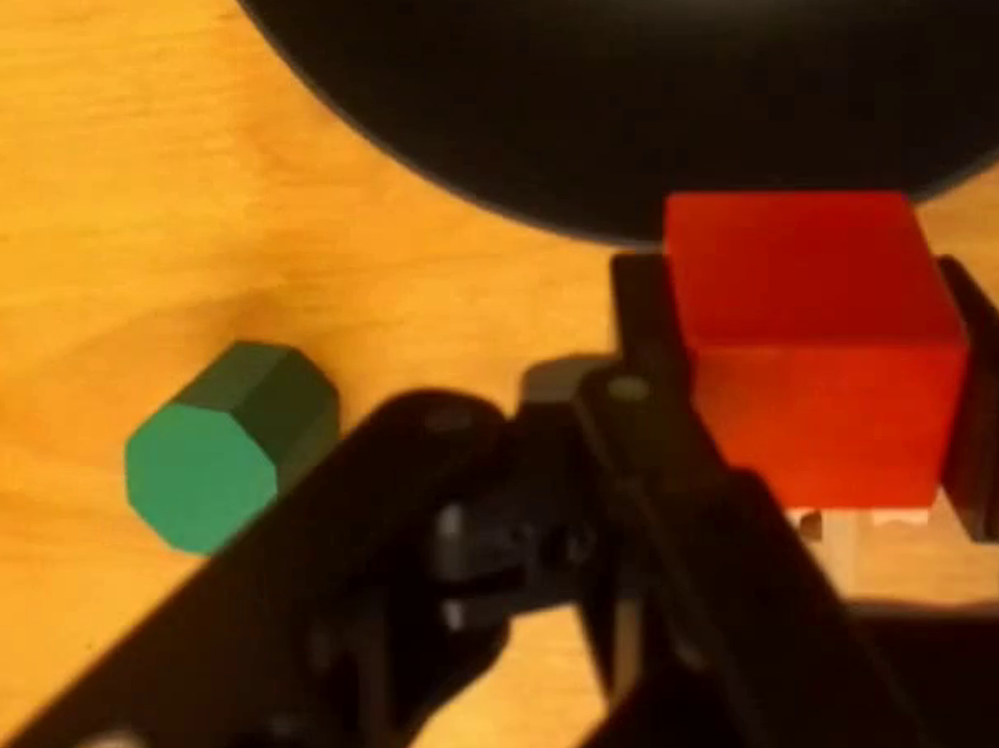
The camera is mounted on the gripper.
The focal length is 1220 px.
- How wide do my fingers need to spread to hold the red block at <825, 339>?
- About 3.2 cm
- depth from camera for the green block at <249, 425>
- About 26.7 cm
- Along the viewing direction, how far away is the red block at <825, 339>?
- About 13.9 cm
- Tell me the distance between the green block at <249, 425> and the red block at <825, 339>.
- About 16.5 cm
